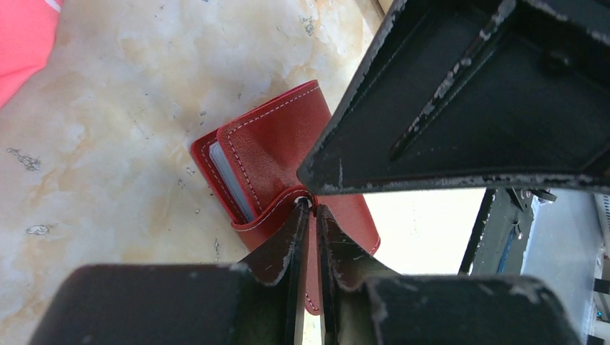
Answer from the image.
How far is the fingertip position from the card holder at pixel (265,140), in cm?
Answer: 4.1 centimeters
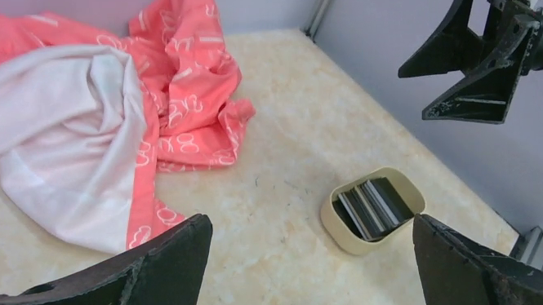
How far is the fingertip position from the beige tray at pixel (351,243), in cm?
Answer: 34.9 centimeters
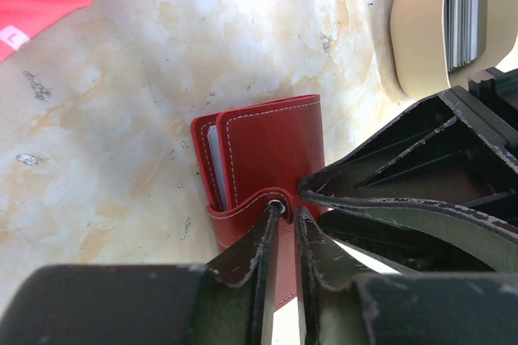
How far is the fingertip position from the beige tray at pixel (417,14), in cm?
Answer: 17.6 centimeters
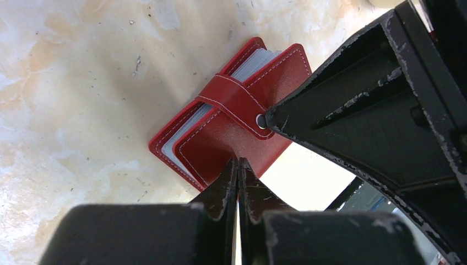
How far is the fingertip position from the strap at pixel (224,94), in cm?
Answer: 4.4 centimeters
